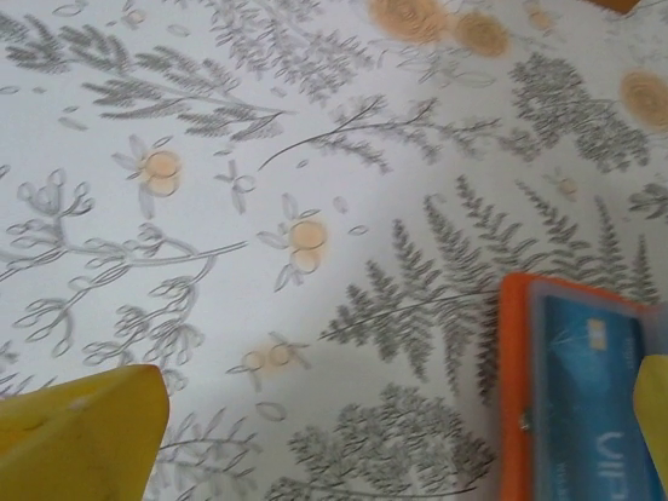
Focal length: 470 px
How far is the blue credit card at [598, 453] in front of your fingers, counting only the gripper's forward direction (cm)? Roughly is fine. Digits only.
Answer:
4
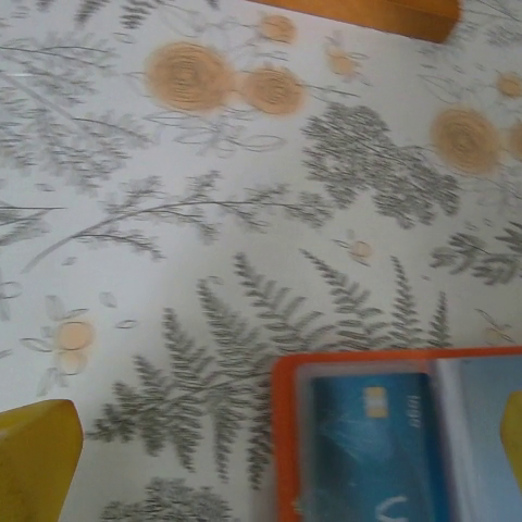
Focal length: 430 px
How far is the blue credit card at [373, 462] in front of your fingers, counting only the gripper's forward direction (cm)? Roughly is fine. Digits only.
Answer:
4
